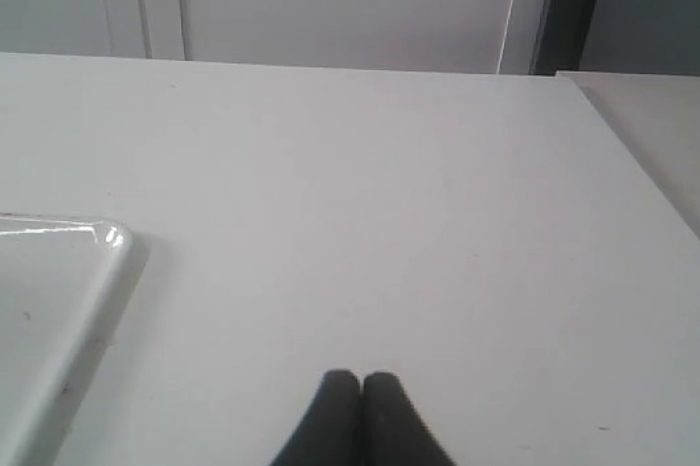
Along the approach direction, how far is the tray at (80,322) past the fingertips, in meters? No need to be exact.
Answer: About 0.24 m along the axis.
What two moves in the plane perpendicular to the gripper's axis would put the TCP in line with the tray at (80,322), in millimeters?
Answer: Shift 157 mm to the left and 103 mm down.
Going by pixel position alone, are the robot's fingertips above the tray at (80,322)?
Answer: No.
